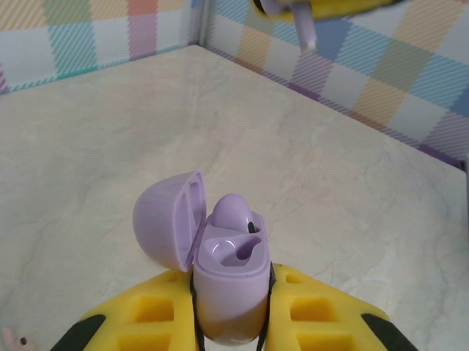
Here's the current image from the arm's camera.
please estimate depth for the seated earbud at (231,213)
I need it in m. No need to be exact. Number only. -> 0.09
From this vantage point, how far off is the purple case at (176,234)? I need it in m. No need to be exact. Number only. -> 0.08
How much jaw opening does the seated earbud at (231,213) require? I need it in m. No need to be exact. Number only. -> 0.01
